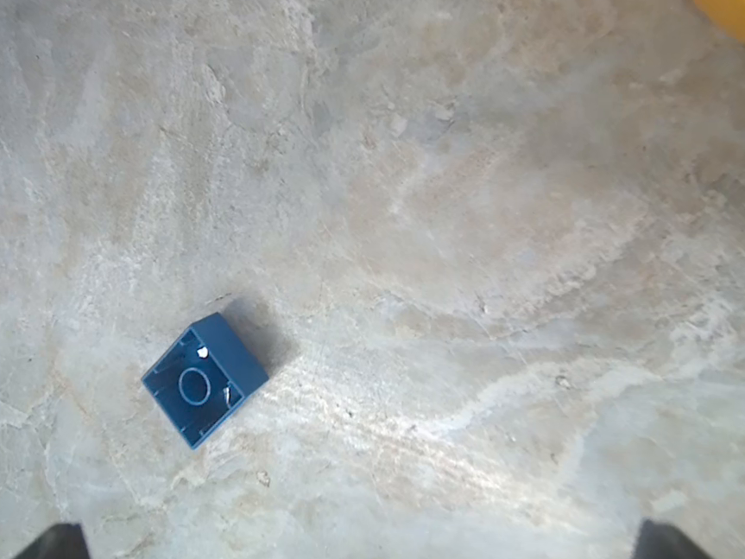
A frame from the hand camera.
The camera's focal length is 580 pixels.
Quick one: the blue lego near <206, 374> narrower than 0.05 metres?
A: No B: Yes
B
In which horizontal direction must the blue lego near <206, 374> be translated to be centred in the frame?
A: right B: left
A
